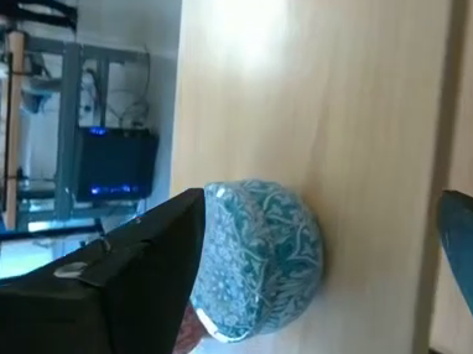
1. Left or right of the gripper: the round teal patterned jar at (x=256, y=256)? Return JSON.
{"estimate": "left"}
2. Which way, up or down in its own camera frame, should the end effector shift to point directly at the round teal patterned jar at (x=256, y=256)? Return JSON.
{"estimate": "down"}
